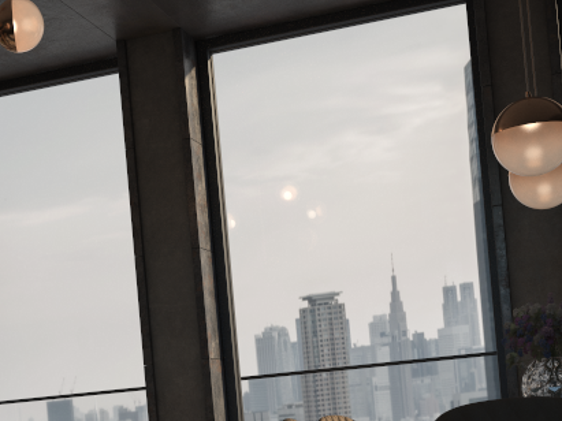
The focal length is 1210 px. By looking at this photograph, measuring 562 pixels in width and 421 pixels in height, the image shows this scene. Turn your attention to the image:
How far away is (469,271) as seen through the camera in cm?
650

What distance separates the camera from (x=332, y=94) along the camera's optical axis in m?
6.83

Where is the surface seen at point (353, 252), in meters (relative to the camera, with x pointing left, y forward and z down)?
(-0.39, 6.67, 0.23)

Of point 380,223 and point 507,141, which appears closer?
point 507,141

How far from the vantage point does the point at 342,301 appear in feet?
21.8

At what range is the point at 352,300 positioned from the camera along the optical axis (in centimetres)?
663

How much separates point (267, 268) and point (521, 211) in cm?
141

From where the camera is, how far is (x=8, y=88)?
729 centimetres

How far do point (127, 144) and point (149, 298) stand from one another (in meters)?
0.86

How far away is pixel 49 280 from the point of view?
7101 mm

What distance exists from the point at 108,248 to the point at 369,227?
1.52m

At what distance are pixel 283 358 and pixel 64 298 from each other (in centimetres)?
138

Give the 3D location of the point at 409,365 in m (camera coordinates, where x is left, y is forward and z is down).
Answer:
(-0.69, 6.50, 0.83)

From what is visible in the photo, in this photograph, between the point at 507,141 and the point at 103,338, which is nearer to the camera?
the point at 507,141

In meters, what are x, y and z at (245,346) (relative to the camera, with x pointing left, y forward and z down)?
(0.19, 6.74, 0.75)

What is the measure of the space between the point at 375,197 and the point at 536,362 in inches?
106

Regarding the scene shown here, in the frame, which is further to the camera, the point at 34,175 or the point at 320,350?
the point at 34,175

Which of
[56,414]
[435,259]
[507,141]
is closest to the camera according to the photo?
[507,141]

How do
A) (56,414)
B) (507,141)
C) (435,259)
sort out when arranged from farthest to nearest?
(56,414), (435,259), (507,141)

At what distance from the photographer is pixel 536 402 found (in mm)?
2977

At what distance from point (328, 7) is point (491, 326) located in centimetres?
190

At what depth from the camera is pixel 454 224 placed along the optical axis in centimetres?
655

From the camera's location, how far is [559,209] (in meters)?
6.17
